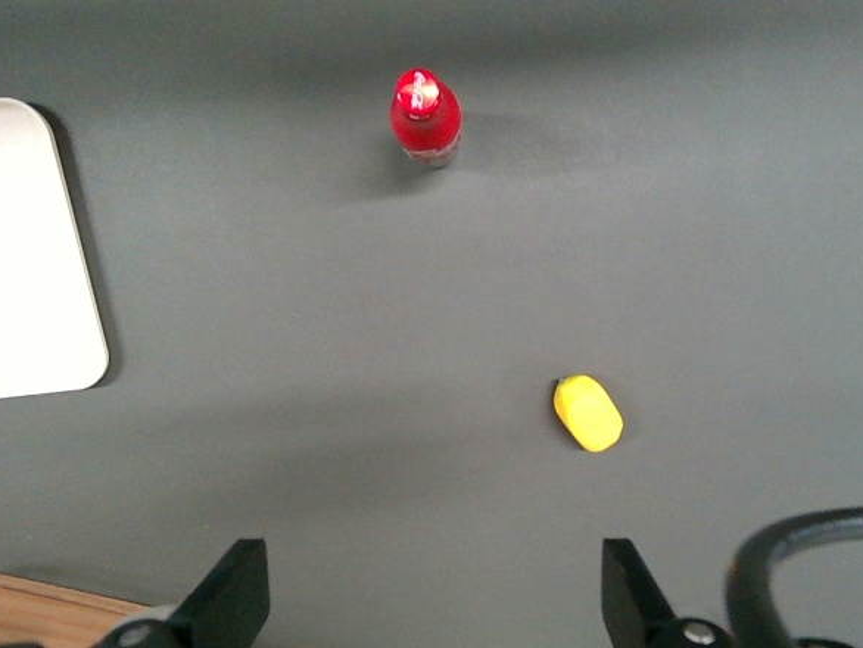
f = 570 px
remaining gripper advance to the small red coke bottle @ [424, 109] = 23.1 cm
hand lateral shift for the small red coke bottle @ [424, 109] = left by 1.6 cm
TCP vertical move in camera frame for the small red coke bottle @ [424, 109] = up
